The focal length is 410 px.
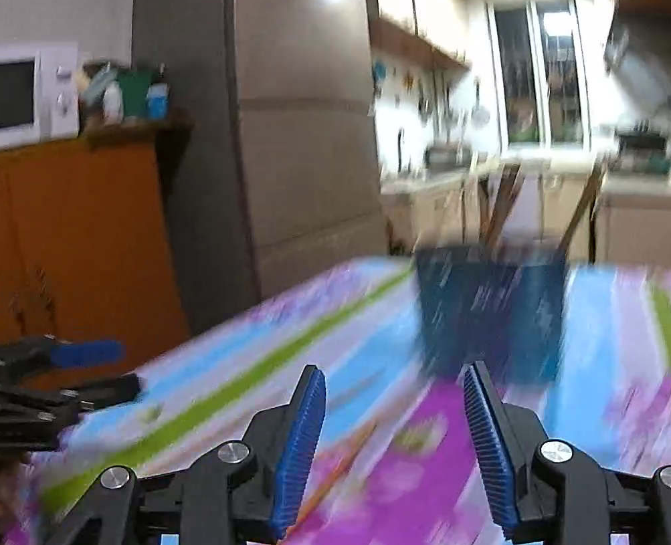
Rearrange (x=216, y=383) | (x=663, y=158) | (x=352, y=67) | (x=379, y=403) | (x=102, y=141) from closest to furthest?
(x=379, y=403) → (x=216, y=383) → (x=102, y=141) → (x=352, y=67) → (x=663, y=158)

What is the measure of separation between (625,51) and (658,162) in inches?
31.75

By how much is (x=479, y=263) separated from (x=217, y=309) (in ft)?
2.982

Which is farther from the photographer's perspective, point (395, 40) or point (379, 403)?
point (395, 40)

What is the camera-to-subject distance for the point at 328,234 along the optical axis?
3.761ft

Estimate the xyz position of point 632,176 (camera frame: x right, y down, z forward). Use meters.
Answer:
(1.387, -0.457, 1.542)

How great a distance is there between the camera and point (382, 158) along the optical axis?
259.3cm

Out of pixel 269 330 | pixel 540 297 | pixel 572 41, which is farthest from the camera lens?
pixel 572 41

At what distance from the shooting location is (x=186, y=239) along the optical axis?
3.728 ft

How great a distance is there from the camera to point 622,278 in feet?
1.929

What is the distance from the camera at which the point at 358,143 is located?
1.223 m

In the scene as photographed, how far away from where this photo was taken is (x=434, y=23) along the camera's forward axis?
227.1cm

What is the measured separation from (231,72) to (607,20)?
83.51 inches

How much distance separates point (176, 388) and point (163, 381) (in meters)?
0.030

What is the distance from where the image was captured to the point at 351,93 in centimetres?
116.8

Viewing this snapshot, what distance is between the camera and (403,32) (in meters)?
2.050

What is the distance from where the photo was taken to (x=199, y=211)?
1061 mm

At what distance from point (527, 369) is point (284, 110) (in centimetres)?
84.7

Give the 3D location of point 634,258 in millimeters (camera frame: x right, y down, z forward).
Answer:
(1117, -50, 1258)

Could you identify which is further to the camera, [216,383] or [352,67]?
[352,67]

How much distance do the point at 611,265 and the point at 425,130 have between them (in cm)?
219.8

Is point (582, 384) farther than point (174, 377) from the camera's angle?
No

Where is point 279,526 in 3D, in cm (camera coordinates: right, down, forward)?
(-1.2, 4.7, 6.6)
